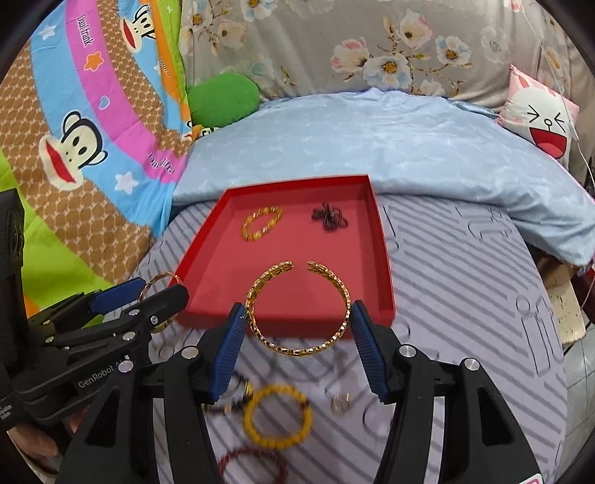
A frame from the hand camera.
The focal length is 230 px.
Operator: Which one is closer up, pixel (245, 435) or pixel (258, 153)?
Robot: Pixel (245, 435).
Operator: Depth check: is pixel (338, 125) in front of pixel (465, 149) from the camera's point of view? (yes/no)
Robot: No.
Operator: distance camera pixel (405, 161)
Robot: Approximately 37.4 cm.
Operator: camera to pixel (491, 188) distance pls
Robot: Approximately 28.8 cm.
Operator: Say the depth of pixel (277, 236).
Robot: Approximately 33.7 cm.
